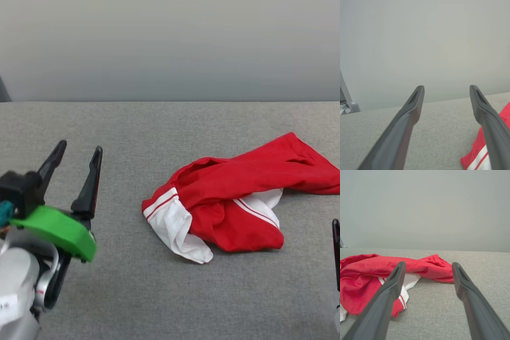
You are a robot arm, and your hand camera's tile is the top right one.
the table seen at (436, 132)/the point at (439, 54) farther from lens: the point at (439, 54)
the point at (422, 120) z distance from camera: 36.2 cm
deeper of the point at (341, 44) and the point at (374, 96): the point at (374, 96)
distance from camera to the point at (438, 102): 46.4 cm
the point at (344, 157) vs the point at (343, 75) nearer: the point at (344, 157)
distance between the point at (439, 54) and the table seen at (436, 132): 38.2 cm
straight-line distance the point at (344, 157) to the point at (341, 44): 46.9 cm
